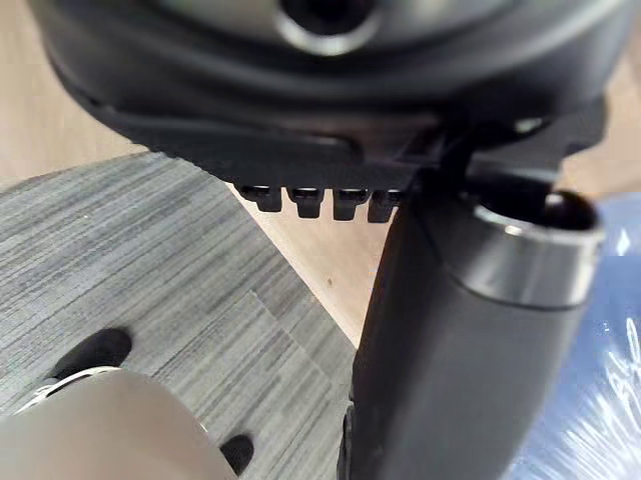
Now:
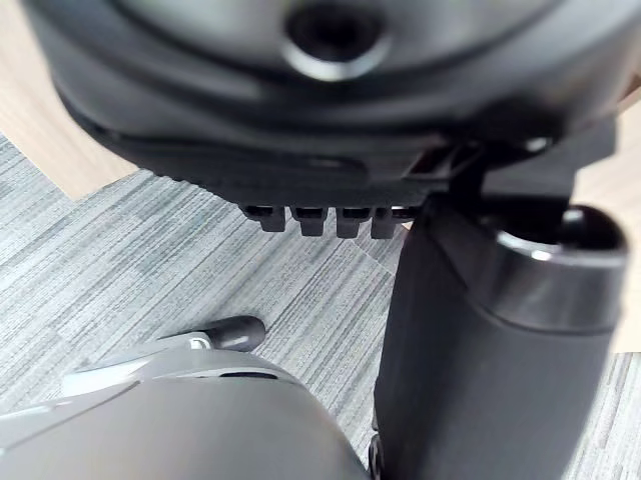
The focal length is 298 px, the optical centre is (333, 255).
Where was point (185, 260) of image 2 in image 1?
[49, 301]
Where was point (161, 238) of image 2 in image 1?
[20, 270]
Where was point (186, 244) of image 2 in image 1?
[54, 281]
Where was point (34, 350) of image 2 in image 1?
out of view
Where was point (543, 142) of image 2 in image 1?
moved
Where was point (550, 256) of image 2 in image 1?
moved
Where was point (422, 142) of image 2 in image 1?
on the gripper
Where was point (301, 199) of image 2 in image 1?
on the gripper
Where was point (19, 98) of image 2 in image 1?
out of view
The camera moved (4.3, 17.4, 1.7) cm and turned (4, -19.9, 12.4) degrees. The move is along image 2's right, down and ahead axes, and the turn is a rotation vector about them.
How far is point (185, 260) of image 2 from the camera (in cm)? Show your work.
Match in image 1: (49, 301)
Lens distortion: small
With the camera's turn undone = (49, 301) rotated by (-4, 19.9, -12.4) degrees = (213, 350)
Disparity in y = 350 - 260 = 90 px
Pixels from centre = 350 - 255 = 95 px
Depth = (focal length · move down - pixels from centre · move ahead) / disparity = (298 · 17.4 - 95 · 1.7) / 90 = (5185.2 - 161.5) / 90 = 5023.7 / 90 = 55.8 cm
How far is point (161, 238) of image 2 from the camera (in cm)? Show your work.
Match in image 1: (20, 270)
Lens distortion: small
With the camera's turn undone = (20, 270) rotated by (-4, 19.9, -12.4) degrees = (191, 328)
Disparity in y = 328 - 238 = 90 px
Pixels from centre = 328 - 255 = 73 px
Depth = (focal length · move down - pixels from centre · move ahead) / disparity = (298 · 17.4 - 73 · 1.7) / 90 = (5185.2 - 124.1) / 90 = 5061.1 / 90 = 56.2 cm
